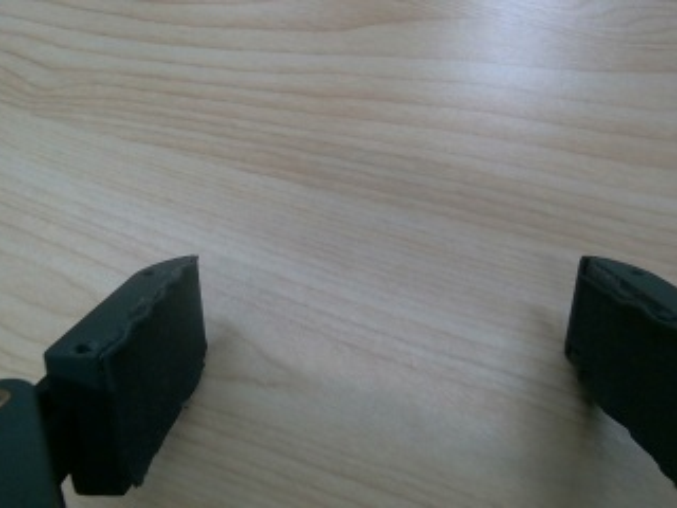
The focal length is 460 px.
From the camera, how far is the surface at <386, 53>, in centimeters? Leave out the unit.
14.9
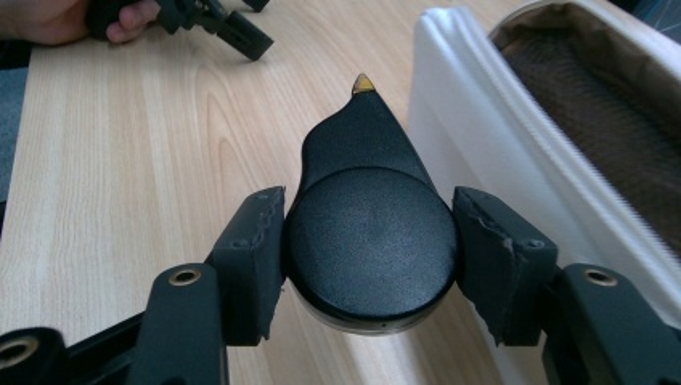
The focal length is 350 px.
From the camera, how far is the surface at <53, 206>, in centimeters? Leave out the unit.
20.2
